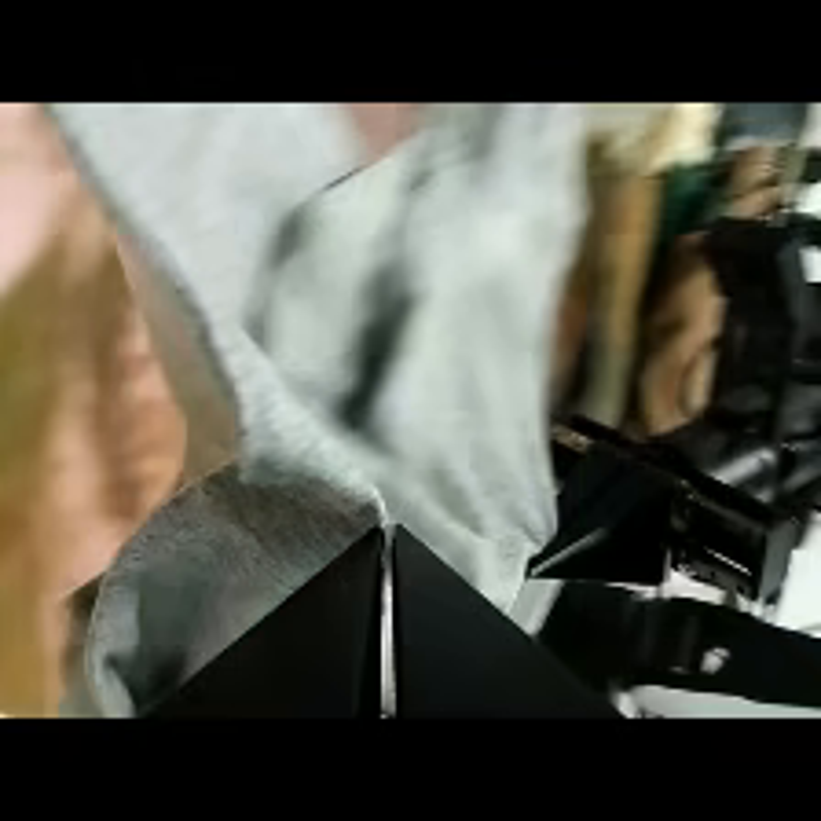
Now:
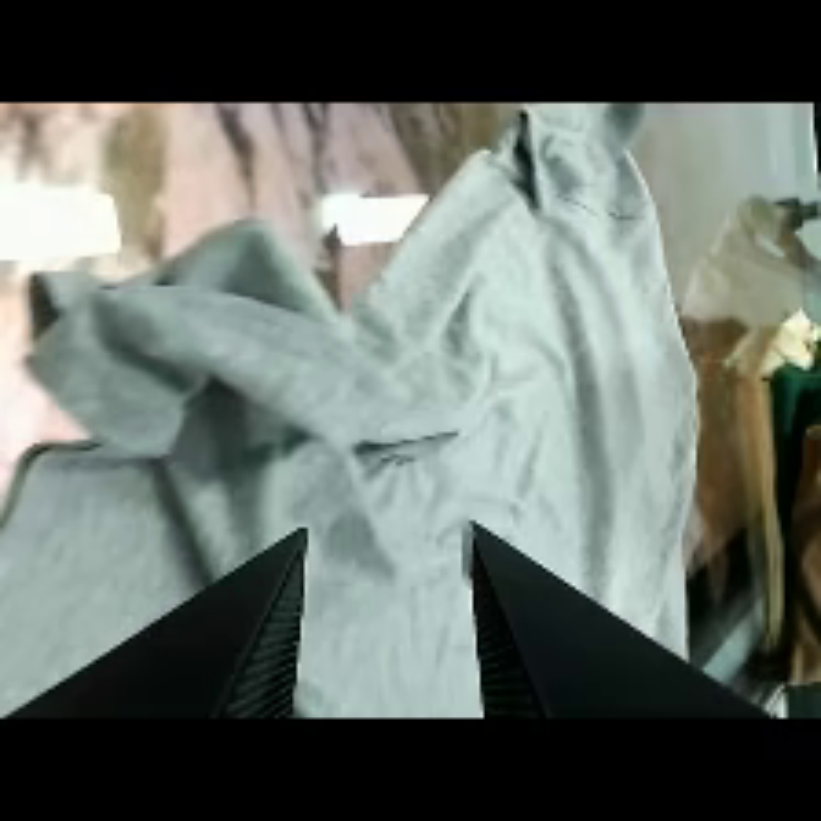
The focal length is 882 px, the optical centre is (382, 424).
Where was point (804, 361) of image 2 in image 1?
[693, 151]
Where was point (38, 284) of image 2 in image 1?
out of view
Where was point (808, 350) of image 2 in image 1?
[697, 136]
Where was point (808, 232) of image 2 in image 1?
out of view
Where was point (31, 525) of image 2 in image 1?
out of view
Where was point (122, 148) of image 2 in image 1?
out of view
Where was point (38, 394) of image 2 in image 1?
out of view
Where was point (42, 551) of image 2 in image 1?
out of view
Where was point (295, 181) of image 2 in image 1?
out of view
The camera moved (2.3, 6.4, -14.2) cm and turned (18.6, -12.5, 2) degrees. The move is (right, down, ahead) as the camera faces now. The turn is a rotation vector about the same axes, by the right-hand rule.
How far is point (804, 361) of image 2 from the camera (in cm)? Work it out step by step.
Match in image 1: (693, 151)
Lens distortion: small
With the camera's turn undone = (693, 151) rotated by (-18.6, 12.5, -2) degrees = (904, 419)
Disparity in x = 904 − 804 = 100 px
Pixels from centre = 904 − 382 = 522 px
Depth = (focal length × move right − pixels from centre × move ahead) / disparity = (882 × 2.3 − 522 × (-14.2)) / 100 = (2028.6 − (-7412.4)) / 100 = 9441 / 100 = 94.4 cm
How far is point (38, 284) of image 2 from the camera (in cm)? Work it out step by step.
Match in image 1: out of view, so can't triangulate
Depth ≈ 29.2 cm
